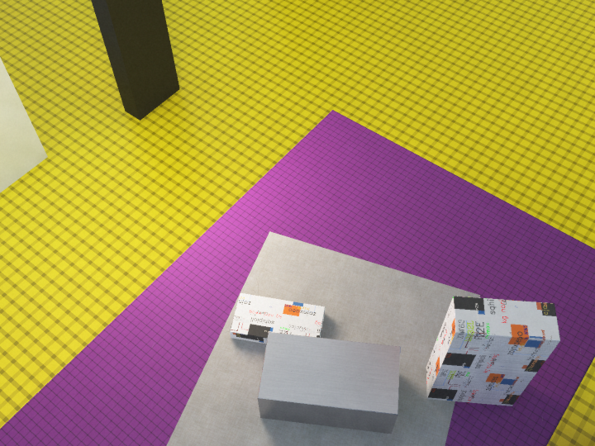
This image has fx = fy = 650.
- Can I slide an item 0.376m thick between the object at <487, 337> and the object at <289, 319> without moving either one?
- no
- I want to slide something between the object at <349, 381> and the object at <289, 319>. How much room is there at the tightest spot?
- 0.014m
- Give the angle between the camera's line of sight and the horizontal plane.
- 54°
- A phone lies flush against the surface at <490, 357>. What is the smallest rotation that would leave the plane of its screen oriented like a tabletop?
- 90°
